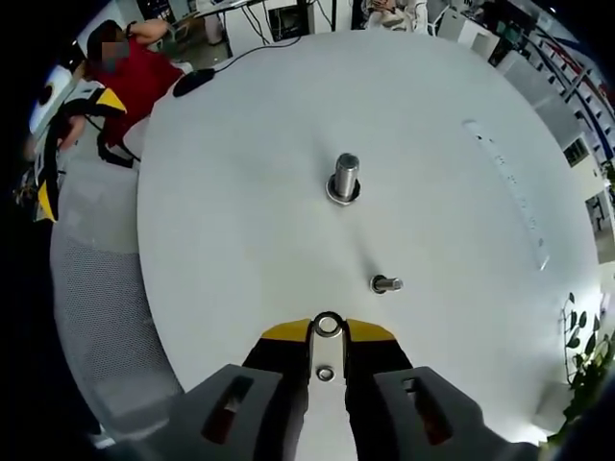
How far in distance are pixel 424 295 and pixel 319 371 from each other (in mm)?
138

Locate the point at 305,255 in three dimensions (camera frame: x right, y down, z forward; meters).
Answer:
(-0.013, 0.023, 0.209)

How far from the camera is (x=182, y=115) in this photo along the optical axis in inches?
11.27

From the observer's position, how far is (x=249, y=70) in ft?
1.02

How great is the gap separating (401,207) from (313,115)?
17.7cm

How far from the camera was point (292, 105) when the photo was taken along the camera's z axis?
26.7cm

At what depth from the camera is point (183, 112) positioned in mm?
289

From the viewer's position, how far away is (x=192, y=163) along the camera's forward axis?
249 millimetres

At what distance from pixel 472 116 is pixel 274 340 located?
1.511ft

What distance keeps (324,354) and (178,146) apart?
0.37 meters

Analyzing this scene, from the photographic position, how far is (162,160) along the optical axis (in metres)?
0.26

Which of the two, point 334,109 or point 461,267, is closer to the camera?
point 461,267

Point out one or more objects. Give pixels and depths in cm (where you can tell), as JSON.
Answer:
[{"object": "small upright bolt", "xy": [384, 282], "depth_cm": 16.4}, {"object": "large upright bolt", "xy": [345, 179], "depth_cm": 17.4}, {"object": "washer", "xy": [329, 317]}]

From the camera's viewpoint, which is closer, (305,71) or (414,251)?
(414,251)

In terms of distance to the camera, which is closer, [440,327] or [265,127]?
[440,327]

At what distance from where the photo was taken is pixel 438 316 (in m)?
0.18

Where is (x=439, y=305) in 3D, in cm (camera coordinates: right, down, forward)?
(13.6, 8.1, 18.8)

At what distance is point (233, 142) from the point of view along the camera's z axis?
253 mm
